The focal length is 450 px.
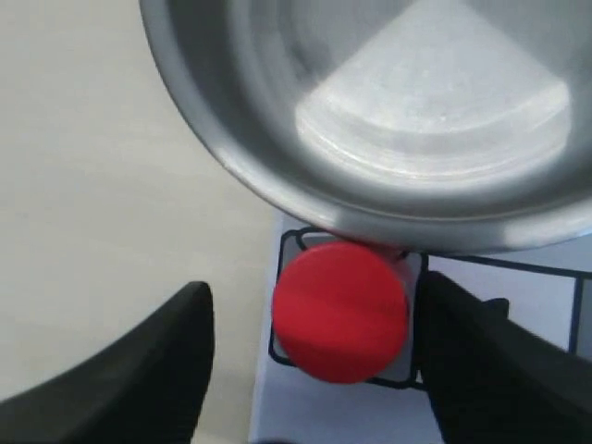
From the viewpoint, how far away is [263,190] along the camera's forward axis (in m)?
0.128

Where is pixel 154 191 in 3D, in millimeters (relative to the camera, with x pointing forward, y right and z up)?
(186, -57, 5)

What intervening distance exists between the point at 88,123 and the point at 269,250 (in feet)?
0.315

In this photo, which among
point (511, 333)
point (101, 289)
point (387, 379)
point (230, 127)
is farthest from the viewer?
point (101, 289)

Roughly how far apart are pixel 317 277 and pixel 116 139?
0.121 meters

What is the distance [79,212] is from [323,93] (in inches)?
4.50

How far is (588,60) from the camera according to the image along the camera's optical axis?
14.8cm

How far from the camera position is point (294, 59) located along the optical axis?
0.559 feet

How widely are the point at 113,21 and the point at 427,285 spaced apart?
0.168 metres

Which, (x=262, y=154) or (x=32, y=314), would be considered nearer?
(x=262, y=154)

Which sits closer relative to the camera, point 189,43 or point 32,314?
point 189,43

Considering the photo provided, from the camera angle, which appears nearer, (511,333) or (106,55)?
(511,333)

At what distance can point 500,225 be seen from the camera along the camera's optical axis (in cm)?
11.3

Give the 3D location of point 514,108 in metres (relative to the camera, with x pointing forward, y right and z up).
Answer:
(0.153, 0.073, 0.032)

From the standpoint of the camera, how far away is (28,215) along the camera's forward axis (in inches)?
7.92

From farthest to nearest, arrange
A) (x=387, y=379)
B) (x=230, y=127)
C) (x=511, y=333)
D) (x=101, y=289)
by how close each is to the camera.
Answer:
(x=101, y=289)
(x=387, y=379)
(x=230, y=127)
(x=511, y=333)

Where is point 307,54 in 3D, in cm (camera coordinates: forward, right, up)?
(17.0, 0.5, 5.6)

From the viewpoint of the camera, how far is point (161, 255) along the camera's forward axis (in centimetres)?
18.5

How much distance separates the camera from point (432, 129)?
15.9cm

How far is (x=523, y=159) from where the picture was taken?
151 millimetres

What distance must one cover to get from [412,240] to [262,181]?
44 millimetres

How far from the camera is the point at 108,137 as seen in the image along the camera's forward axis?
0.192 meters

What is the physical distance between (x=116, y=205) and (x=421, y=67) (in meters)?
0.132
